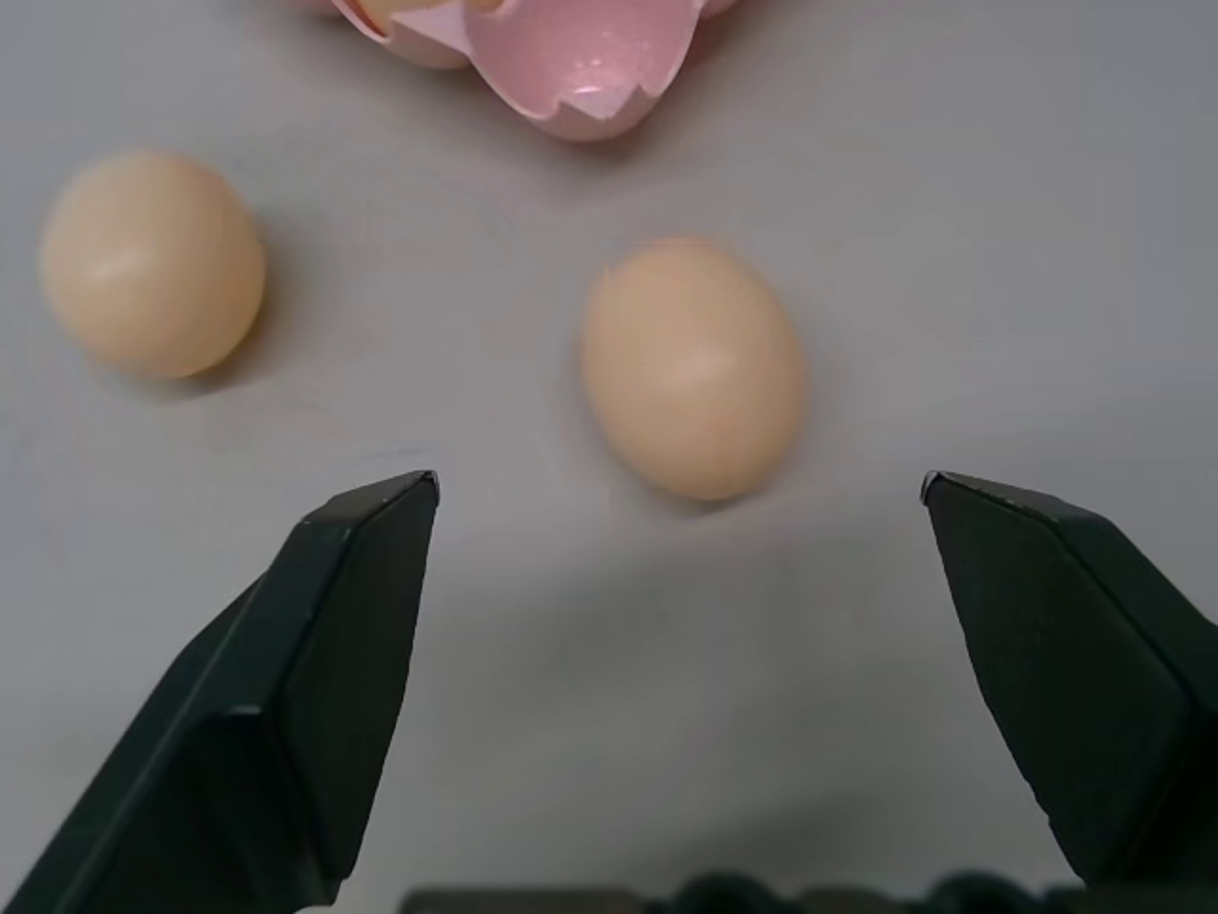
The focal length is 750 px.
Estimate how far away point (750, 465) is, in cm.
12.7
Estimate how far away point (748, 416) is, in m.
0.123
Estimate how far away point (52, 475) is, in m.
0.156
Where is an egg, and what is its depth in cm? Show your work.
Location: (691, 351)
Edge pixels: (628, 257), (759, 485)
Size in pixels = sqrt((759 - 628)**2 + (485 - 257)**2) = 263 px
Real size ~ 4.6 cm
Depth = focal length * real size / size in pixels = 750 * 4.6 / 263 = 13.1 cm
